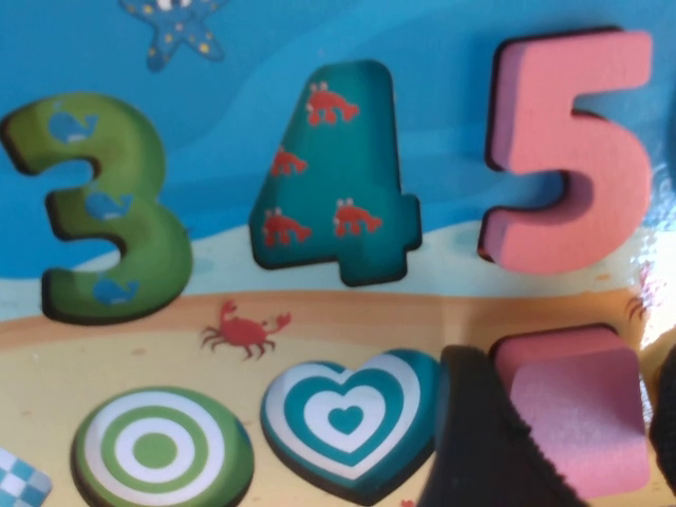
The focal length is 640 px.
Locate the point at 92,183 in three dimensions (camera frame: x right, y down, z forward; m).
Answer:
(-0.041, -0.013, 0.108)

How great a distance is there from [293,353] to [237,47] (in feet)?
0.179

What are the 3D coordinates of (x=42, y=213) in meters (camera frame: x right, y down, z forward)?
(-0.050, -0.008, 0.108)

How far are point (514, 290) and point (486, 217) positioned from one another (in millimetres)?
16

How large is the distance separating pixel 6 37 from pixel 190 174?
0.034m

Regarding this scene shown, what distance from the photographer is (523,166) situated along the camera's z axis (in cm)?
10.3

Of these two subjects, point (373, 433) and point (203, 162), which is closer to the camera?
point (203, 162)

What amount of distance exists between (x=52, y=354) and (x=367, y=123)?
2.73 inches

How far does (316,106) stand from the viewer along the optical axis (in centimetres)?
10.7

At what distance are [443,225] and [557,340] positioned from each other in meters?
0.031

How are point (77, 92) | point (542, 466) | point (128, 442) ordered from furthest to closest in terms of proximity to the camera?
point (128, 442), point (77, 92), point (542, 466)

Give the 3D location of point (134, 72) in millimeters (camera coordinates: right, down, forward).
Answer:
(-32, -29, 101)

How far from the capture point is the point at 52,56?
0.100 m

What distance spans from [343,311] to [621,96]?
0.195ft

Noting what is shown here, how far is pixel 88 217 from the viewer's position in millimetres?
109

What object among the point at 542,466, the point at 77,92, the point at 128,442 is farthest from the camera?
the point at 128,442

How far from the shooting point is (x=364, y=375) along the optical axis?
125 millimetres

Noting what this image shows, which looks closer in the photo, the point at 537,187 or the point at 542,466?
the point at 542,466

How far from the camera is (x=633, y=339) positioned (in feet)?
0.405

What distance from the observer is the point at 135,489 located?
5.15 inches

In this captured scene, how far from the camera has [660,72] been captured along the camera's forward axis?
0.107 metres

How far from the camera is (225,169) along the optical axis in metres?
0.108

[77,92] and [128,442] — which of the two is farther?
[128,442]
